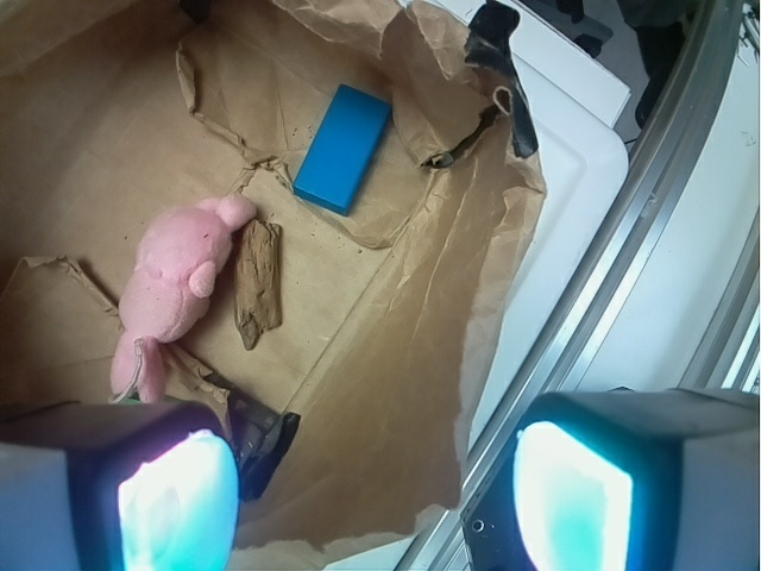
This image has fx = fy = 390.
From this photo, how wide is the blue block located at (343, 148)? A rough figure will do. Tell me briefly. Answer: Somewhere near 0.03 meters.
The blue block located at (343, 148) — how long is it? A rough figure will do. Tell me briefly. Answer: 0.06 meters, roughly.
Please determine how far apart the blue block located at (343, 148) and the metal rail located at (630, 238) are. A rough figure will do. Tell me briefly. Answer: Around 0.17 meters, point to point.
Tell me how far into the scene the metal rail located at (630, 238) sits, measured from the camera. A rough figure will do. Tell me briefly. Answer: About 0.22 meters.
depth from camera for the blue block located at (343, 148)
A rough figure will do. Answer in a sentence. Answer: I'd say 0.20 meters.
